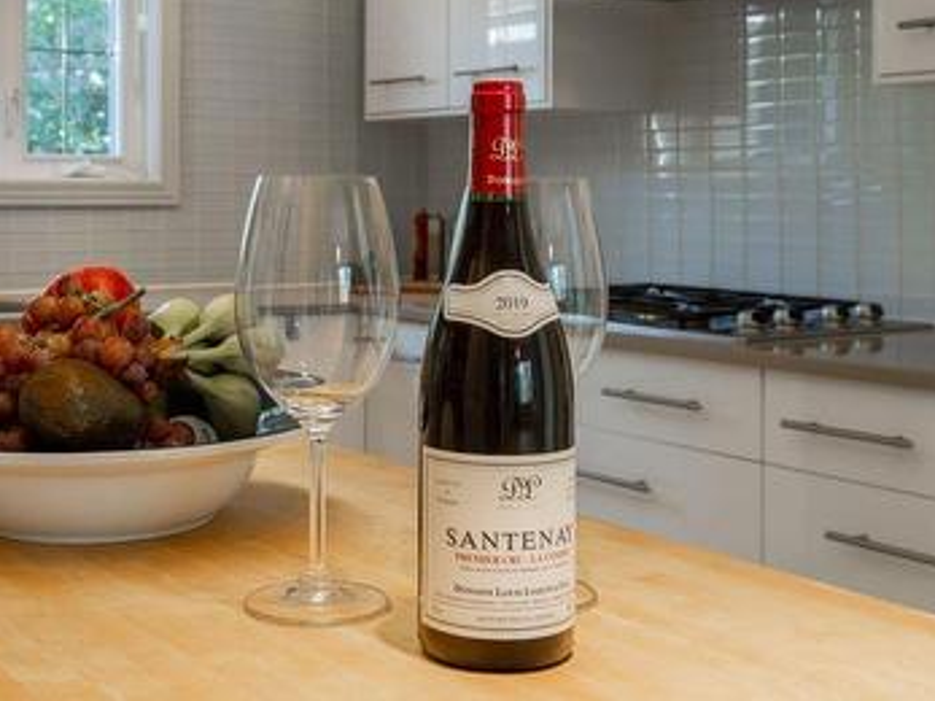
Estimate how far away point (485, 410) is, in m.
0.711
